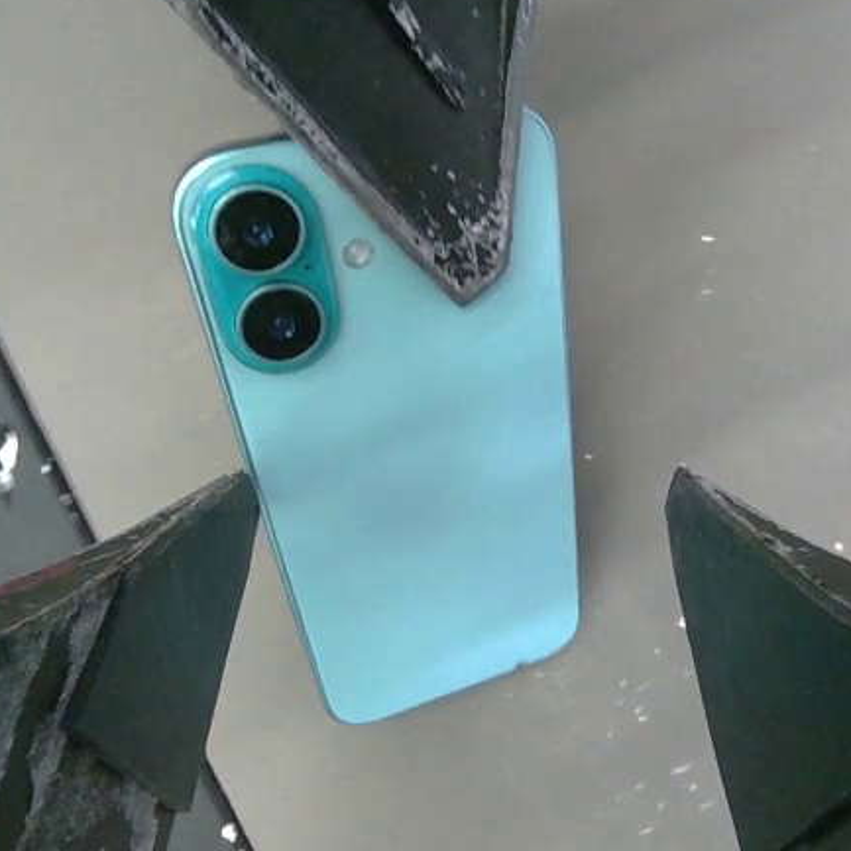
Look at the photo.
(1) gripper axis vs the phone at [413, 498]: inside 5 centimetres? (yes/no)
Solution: Yes
